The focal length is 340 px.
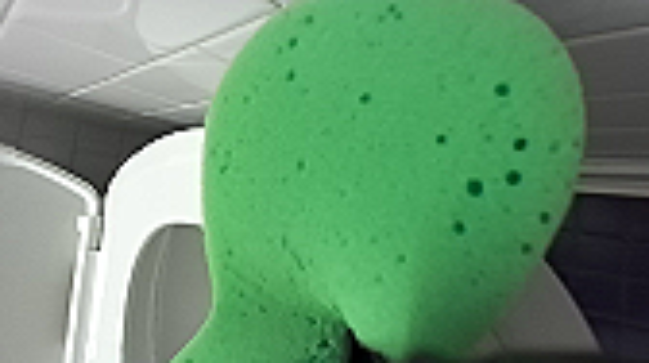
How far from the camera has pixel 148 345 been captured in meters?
0.395

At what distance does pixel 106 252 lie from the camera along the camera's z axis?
402mm

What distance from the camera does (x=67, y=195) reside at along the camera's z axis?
0.414 metres

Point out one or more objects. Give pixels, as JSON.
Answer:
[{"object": "sponge", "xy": [395, 164]}]

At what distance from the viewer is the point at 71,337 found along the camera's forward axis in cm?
40.0

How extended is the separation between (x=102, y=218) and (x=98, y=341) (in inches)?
5.78

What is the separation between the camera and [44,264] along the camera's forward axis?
40.2 centimetres

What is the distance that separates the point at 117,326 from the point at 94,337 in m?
0.049

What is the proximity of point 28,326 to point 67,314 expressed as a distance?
3.7 cm

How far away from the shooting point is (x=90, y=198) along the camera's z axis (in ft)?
1.390

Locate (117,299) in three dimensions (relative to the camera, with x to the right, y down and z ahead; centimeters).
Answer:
(-22.4, 13.0, 38.1)

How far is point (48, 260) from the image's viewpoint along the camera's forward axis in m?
0.405

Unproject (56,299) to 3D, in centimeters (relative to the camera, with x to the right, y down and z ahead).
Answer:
(-31.4, 13.9, 40.6)

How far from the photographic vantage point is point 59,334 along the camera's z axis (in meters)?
0.404
